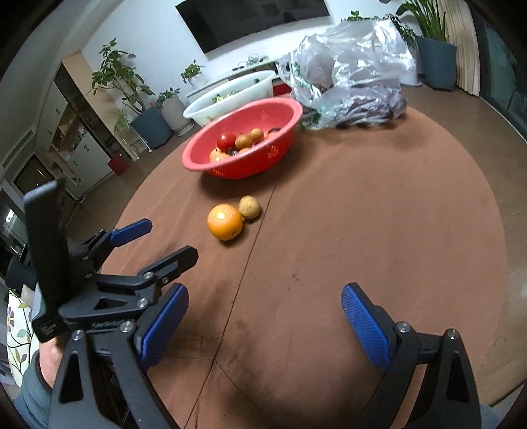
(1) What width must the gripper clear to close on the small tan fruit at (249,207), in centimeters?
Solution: 2.3cm
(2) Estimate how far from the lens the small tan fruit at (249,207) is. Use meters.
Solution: 0.214m
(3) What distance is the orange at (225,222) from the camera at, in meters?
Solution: 0.200m
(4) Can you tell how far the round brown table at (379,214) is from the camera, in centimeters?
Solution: 17.3cm
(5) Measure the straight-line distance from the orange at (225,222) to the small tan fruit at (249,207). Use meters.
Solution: 0.032m
